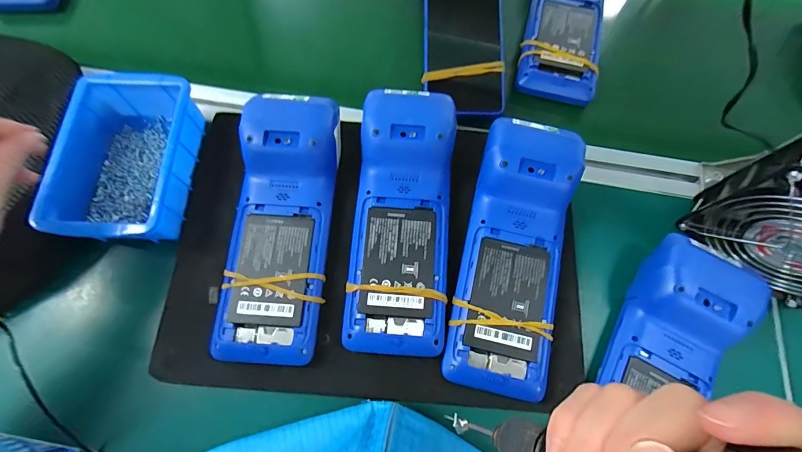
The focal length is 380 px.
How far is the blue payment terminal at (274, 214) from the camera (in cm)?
32.5
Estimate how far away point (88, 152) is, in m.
0.320
